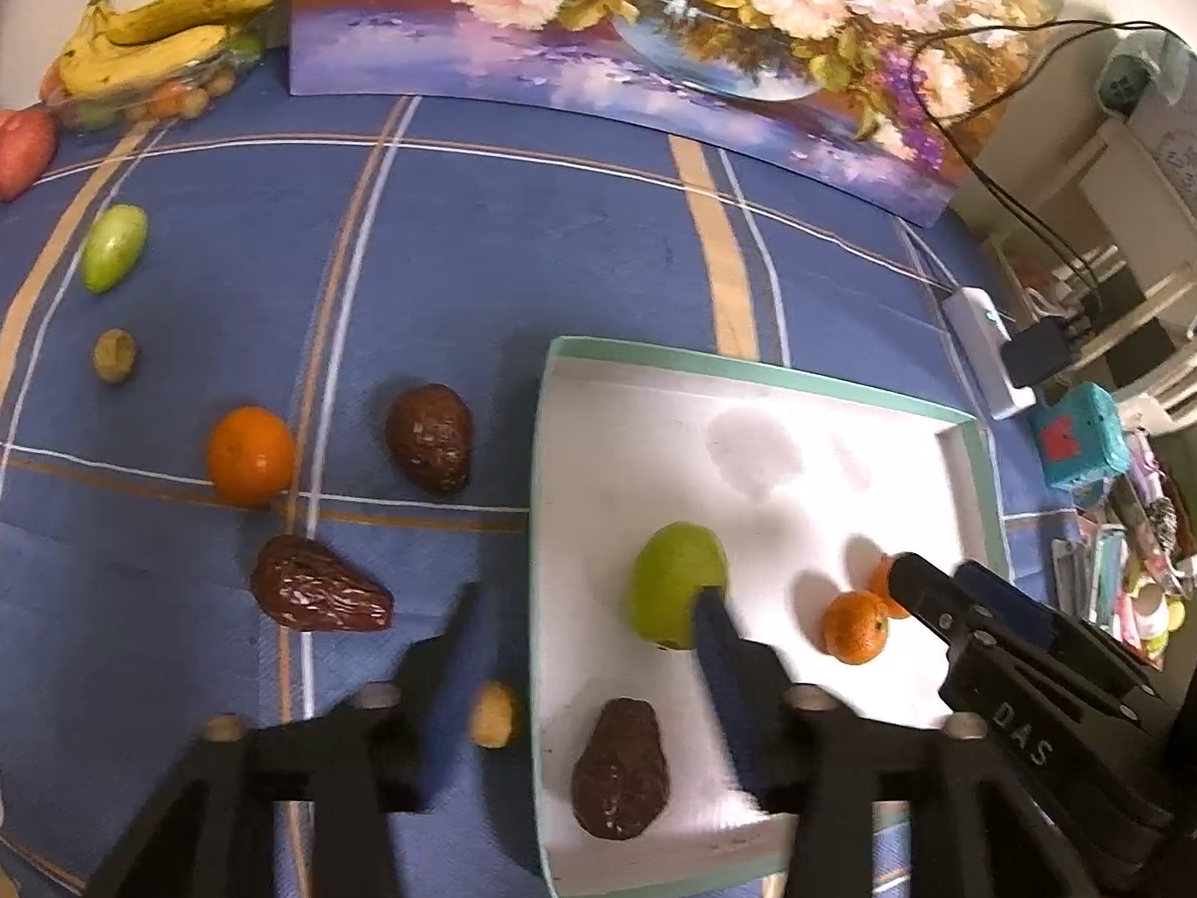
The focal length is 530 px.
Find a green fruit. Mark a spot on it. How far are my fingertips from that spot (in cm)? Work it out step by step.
Where the fingertips would meet: pixel (584, 592), depth: about 13.1 cm
Green fruit: pixel (676, 582), depth: about 18.2 cm
Ahead = object depth - fingertip depth = 18.2 - 13.1 = 5.1 cm
Right of the fingertips: about 3.3 cm
Down from the fingertips: about 1.1 cm
Distance = sqrt(ahead^2 + right^2 + down^2) = sqrt(5.1^2 + 3.3^2 + 1.1^2) = 6.2 cm
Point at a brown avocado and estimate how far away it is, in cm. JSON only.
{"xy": [621, 771], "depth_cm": 16.2}
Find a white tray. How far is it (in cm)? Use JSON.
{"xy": [756, 372], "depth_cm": 24.2}
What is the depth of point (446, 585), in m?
0.194
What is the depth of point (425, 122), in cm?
28.2
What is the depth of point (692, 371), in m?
0.237
